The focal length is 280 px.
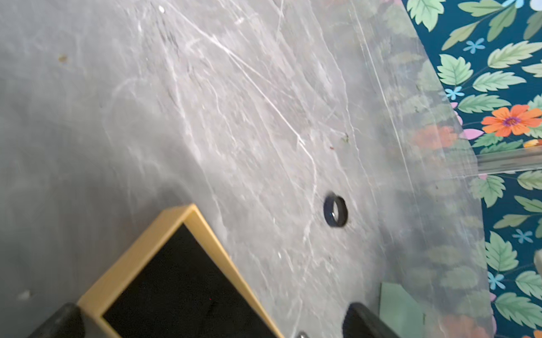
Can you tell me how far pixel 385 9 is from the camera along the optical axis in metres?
0.413

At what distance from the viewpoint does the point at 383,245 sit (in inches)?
11.30

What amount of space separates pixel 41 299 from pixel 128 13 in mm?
117

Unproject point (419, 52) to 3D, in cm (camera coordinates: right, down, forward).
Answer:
(23.3, -17.8, 50.5)

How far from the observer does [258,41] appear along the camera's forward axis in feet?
0.632

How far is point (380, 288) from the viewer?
269 mm

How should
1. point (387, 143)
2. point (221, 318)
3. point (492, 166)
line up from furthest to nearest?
point (492, 166)
point (387, 143)
point (221, 318)

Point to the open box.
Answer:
(191, 323)

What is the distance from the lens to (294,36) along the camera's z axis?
0.229 meters

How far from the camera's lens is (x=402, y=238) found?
324 mm

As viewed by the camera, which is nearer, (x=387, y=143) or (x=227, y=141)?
(x=227, y=141)

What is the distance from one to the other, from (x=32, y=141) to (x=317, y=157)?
0.182 metres

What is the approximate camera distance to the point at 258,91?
18.4 cm

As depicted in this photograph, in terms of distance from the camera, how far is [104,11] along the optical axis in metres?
0.113

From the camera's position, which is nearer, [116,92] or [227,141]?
[116,92]

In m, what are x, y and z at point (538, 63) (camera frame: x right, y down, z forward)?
(0.429, -0.166, 0.552)

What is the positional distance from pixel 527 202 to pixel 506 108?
0.187 metres

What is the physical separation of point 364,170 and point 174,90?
202 mm
